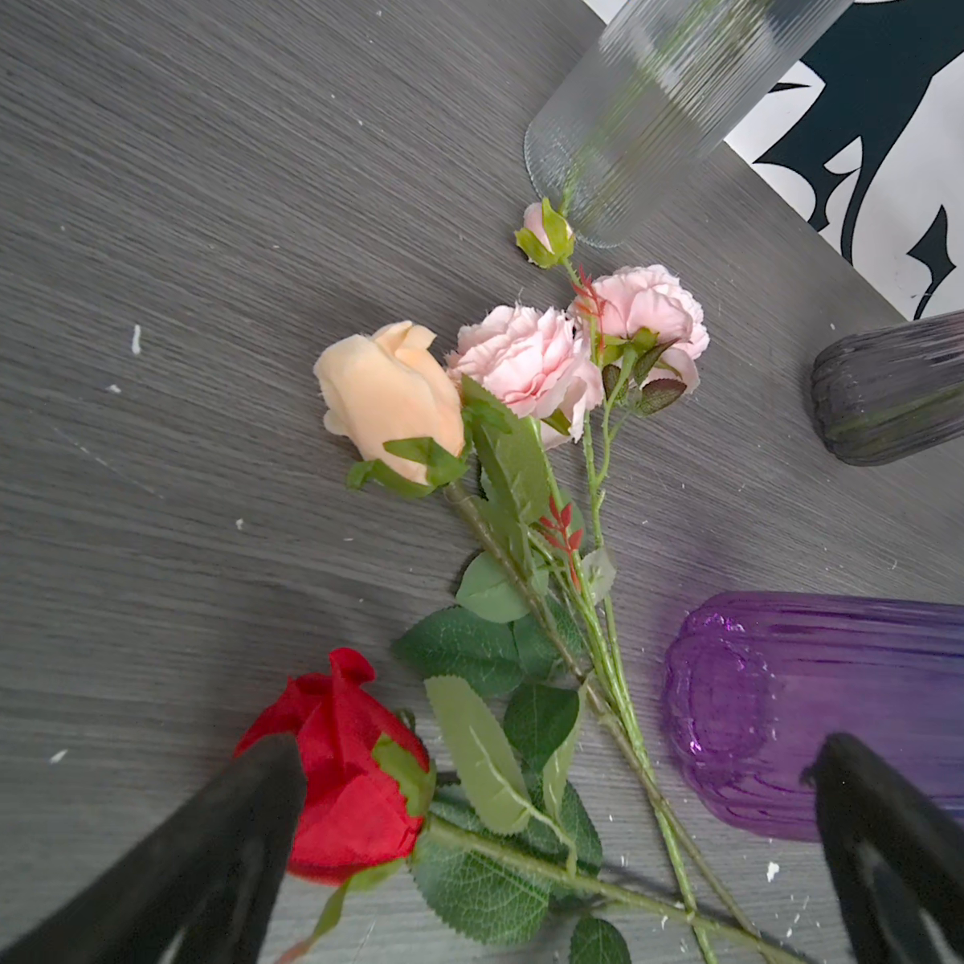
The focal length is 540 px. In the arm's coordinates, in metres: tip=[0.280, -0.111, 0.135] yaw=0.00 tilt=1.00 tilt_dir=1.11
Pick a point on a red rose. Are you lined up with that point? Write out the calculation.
Red rose: at (357, 831)
Spot straight below the gripper: (387, 744)
Gap right in the picture ≈ -0.005 m
Gap up in the picture ≈ -0.020 m
Picture right, in the arm's axes = (cos(yaw), sin(yaw)) = (cos(0.00), sin(0.00)) = (1.000, 0.000)
Picture up, in the arm's axes = (-sin(yaw), cos(yaw)) = (0.000, 1.000)
Move = gap right × picture right + gap up × picture up = -0.005 × (1.000, 0.000) + (-0.020) × (0.000, 1.000) = (-0.005, -0.020) m
Target = tip + move = (0.280, -0.111) + (-0.005, -0.020) = (0.275, -0.131) m
Distance to move = √((-0.005)² + (-0.020)²) = 0.021 m
Lined up (within 0.02 m)? 0.021 ≥ 0.02, so no
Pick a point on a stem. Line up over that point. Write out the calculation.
Stem: at (447, 831)
Spot straight below the gripper: (387, 744)
Gap right in the picture ≈ 0.031 m
Gap up in the picture ≈ -0.026 m
Picture right, in the arm's axes = (cos(yaw), sin(yaw)) = (cos(0.00), sin(0.00)) = (1.000, 0.000)
Picture up, in the arm's axes = (-sin(yaw), cos(yaw)) = (0.000, 1.000)
Move = gap right × picture right + gap up × picture up = 0.031 × (1.000, 0.000) + (-0.026) × (0.000, 1.000) = (0.031, -0.026) m
Target = tip + move = (0.280, -0.111) + (0.031, -0.026) = (0.311, -0.137) m
Distance to move = √(0.031² + (-0.026)²) = 0.040 m
Lined up to begin with (within 0.02 m)? 0.040 ≥ 0.02, so no
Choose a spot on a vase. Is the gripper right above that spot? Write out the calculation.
Vase: at (919, 383)
Spot straight below the gripper: (387, 744)
Gap right in the picture ≈ 0.351 m
Gap up in the picture ≈ 0.206 m
Picture right, in the arm's axes = (cos(yaw), sin(yaw)) = (cos(0.00), sin(0.00)) = (1.000, 0.000)
Picture up, in the arm's axes = (-sin(yaw), cos(yaw)) = (0.000, 1.000)
Move = gap right × picture right + gap up × picture up = 0.351 × (1.000, 0.000) + 0.206 × (0.000, 1.000) = (0.351, 0.206) m
Target = tip + move = (0.280, -0.111) + (0.351, 0.206) = (0.631, 0.095) m
Distance to move = √(0.351² + 0.206²) = 0.407 m
Lined up (within 0.02 m)? 0.407 ≥ 0.02, so no
